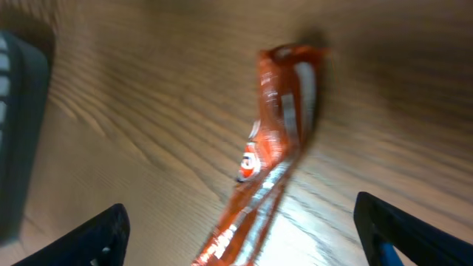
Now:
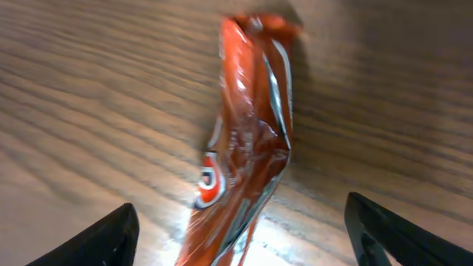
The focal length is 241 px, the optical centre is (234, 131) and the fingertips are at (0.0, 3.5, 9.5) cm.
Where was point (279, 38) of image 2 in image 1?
[305, 61]
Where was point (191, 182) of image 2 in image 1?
[237, 163]
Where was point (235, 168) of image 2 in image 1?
[267, 154]
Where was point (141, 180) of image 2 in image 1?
[204, 157]
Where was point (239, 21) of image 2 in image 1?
[268, 54]
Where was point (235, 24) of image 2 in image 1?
[265, 57]
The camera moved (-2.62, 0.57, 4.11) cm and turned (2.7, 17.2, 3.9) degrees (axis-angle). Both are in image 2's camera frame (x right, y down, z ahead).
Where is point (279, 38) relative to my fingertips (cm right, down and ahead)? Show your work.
Match in image 1: (305, 61)
Lens distortion: small
Corrected for the turn = (305, 61) rotated by (-2.7, -17.2, -3.9) degrees = (226, 74)
Shift in x = 226 - 279 = -53 px
Pixels from centre = 226 - 234 = -8 px
Depth = (focal length * move right - pixels from centre * move ahead) / shift = (241 * (-2.62) - (-8) * 4.11) / (-53) = (-631.42 - (-32.88)) / (-53) = -598.54 / (-53) = 11.3 cm
Right of the camera = (x - centre x) * depth / focal length = (279 - 234) * 11.3 / 241 = 2.1 cm
Down from the camera = (y - centre y) * depth / focal length = (38 - 131) * 11.3 / 241 = -4.4 cm
Offset = (right, down, depth) - fingertips = (2.1, -4.4, 11.3) - (0.0, 3.5, 9.5) = (2.1, -7.9, 1.8) cm
Between the fingers? no
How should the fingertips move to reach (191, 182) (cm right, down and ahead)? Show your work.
Match in image 1: (237, 163)
Lens distortion: small
Corrected for the turn = (237, 163) rotated by (-2.7, -17.2, -3.9) degrees = (165, 179)
Shift in x = 165 - 191 = -26 px
Pixels from centre = 165 - 234 = -69 px
Depth = (focal length * move right - pixels from centre * move ahead) / shift = (241 * (-2.62) - (-69) * 4.11) / (-26) = (-631.42 - (-283.59)) / (-26) = -347.83 / (-26) = 13.4 cm
Right of the camera = (x - centre x) * depth / focal length = (191 - 234) * 13.4 / 241 = -2.4 cm
Down from the camera = (y - centre y) * depth / focal length = (182 - 131) * 13.4 / 241 = 2.8 cm
Offset = (right, down, depth) - fingertips = (-2.4, 2.8, 13.4) - (0.0, 3.5, 9.5) = (-2.4, -0.7, 3.9) cm
Between the fingers? no
